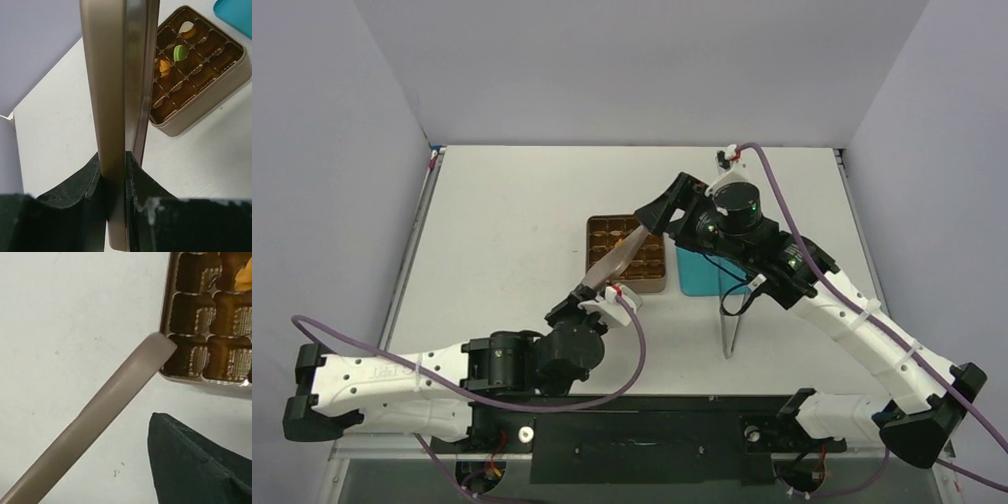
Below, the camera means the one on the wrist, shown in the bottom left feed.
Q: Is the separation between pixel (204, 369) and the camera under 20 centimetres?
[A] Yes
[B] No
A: B
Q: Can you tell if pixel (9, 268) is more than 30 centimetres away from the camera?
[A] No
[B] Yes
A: B
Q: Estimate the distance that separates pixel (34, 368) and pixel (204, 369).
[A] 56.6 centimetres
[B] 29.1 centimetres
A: B
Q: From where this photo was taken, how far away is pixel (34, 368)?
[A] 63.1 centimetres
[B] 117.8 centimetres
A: A
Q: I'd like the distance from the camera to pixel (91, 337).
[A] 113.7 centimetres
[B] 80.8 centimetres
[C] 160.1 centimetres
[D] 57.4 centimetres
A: D
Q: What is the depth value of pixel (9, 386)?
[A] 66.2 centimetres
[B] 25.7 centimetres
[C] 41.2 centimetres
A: A
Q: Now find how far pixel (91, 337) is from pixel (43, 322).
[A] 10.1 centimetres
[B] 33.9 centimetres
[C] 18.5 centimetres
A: A
